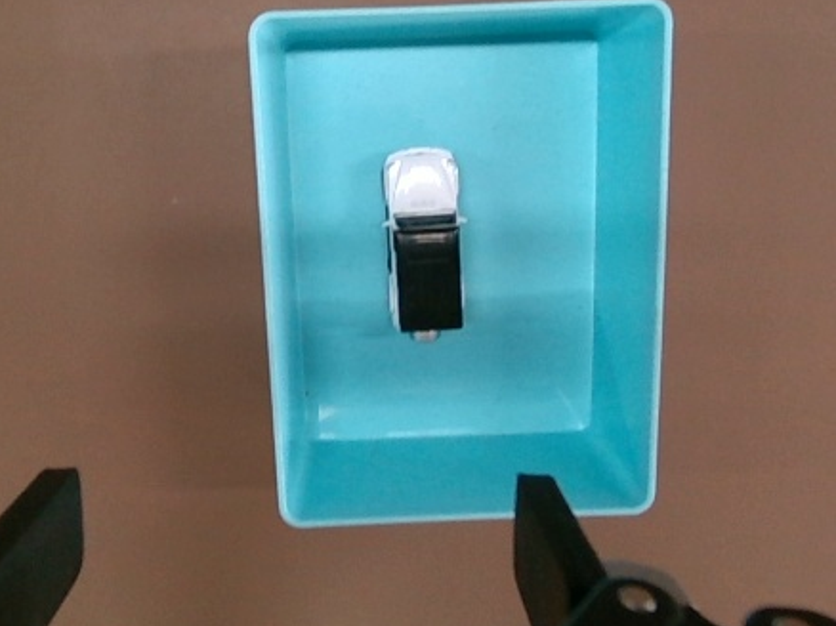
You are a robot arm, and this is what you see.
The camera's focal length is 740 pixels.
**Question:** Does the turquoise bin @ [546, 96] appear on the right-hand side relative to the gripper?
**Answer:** yes

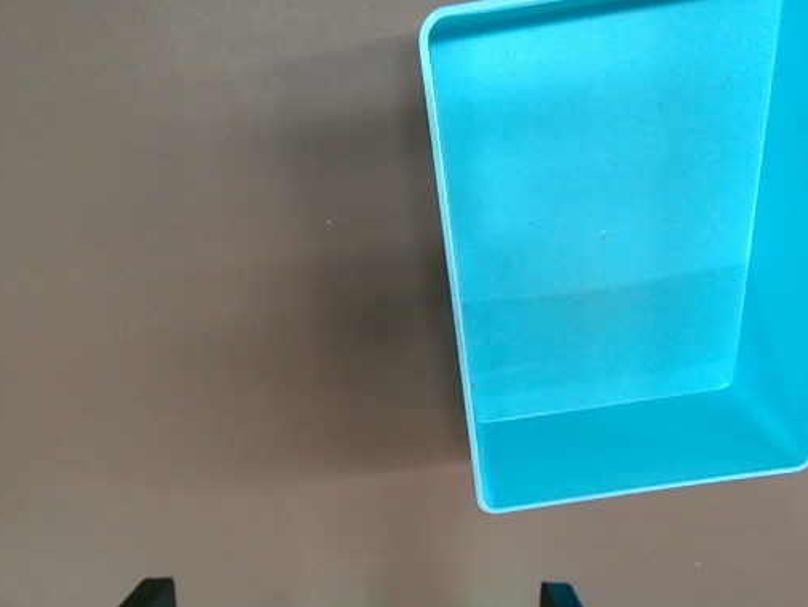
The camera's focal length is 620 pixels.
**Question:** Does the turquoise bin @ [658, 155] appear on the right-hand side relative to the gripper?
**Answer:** yes

